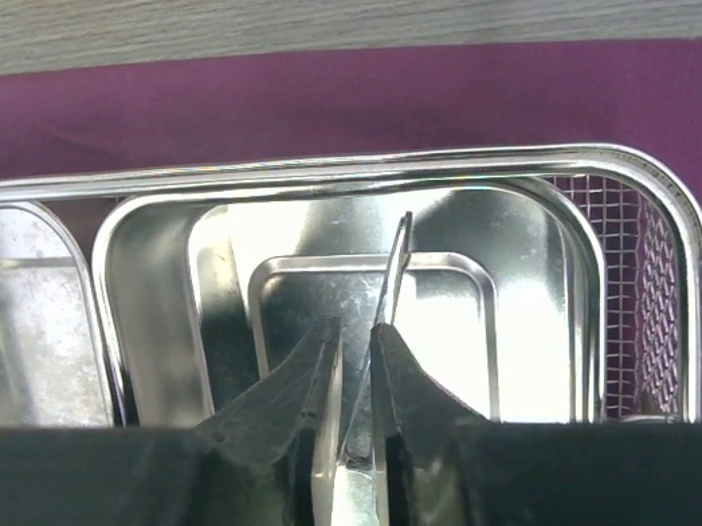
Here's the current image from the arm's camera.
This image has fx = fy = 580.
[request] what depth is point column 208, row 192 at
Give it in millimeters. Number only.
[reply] 159
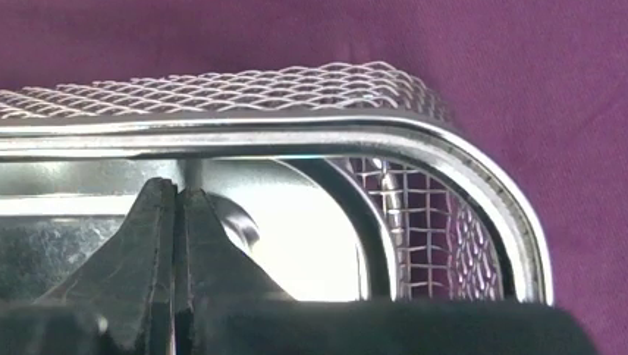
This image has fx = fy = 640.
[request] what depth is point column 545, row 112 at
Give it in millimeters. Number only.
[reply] 159
